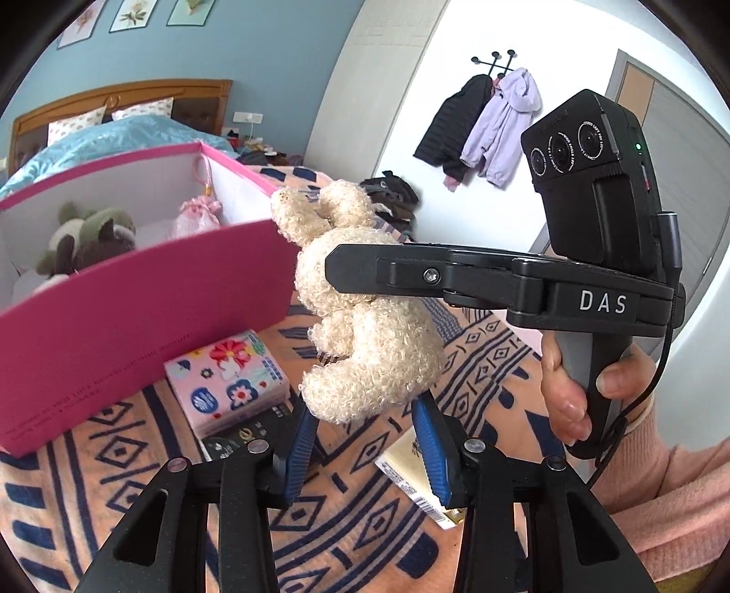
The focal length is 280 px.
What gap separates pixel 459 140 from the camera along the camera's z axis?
1.169m

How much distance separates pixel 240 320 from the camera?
0.189 m

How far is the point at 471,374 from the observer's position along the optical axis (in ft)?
0.914

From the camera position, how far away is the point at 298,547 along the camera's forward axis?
11.9 cm

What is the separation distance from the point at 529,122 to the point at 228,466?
5.236ft

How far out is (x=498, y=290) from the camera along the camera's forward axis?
0.075 m

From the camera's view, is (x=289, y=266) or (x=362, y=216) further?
(x=289, y=266)

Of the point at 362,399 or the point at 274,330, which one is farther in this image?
the point at 274,330

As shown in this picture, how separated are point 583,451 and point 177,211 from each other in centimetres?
47.5

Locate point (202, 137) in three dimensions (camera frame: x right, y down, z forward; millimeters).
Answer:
(-928, -1043, 1130)

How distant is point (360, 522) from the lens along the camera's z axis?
0.468 feet

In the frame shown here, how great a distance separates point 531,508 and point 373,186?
166.2 cm

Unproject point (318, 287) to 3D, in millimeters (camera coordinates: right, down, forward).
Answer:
(-20, -14, 111)

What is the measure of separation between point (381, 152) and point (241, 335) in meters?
1.878

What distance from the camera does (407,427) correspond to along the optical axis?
209 millimetres

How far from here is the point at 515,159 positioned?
108.9cm

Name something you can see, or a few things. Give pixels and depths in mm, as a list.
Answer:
- rabbit (365, 329): 104 mm
- flowered tissue pack (228, 379): 158 mm

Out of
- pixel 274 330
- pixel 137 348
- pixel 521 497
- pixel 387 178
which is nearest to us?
pixel 521 497
